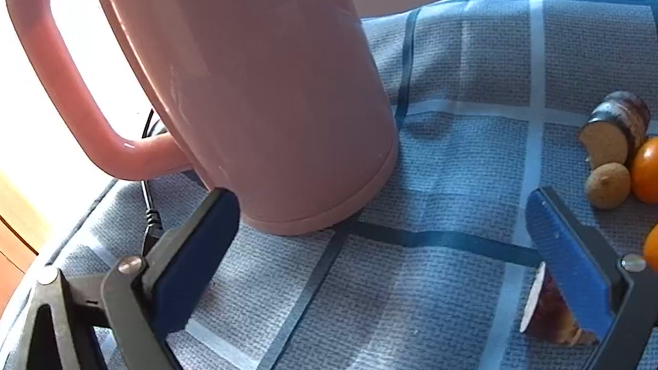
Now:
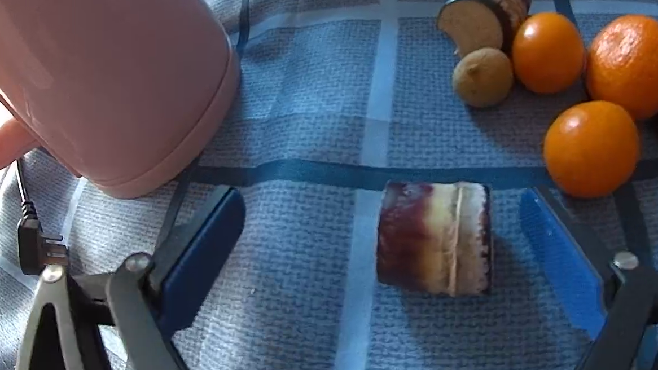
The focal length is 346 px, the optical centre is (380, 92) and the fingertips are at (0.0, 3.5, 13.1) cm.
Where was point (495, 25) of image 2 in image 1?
[623, 145]
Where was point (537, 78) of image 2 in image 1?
[647, 191]
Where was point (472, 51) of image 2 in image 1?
[603, 164]
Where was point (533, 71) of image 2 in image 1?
[645, 186]
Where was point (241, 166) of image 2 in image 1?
[404, 228]
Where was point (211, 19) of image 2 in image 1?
[382, 89]
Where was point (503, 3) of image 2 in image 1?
[631, 128]
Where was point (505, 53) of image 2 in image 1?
[627, 169]
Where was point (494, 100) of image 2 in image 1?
[614, 204]
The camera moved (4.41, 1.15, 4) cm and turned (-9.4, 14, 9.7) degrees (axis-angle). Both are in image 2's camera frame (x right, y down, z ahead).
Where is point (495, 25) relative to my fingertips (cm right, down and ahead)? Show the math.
Same point in image 1: (623, 145)
Lens distortion: too large to triangulate
Estimated depth ≈ 14.9 cm
Right of the camera ≈ 5.2 cm
Down from the camera ≈ -3.0 cm
Offset = (right, down, depth) - fingertips = (5.2, -3.0, 14.9) - (0.0, 3.5, 13.1) = (5.2, -6.5, 1.8) cm
Would closing now pinch that exact spot? no
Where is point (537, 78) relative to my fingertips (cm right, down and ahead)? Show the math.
Same point in image 1: (647, 191)
Lens distortion: too large to triangulate
Estimated depth ≈ 13.7 cm
Right of the camera ≈ 6.7 cm
Down from the camera ≈ -0.6 cm
Offset = (right, down, depth) - fingertips = (6.7, -0.6, 13.7) - (0.0, 3.5, 13.1) = (6.7, -4.1, 0.6) cm
Would closing now pinch that exact spot? no
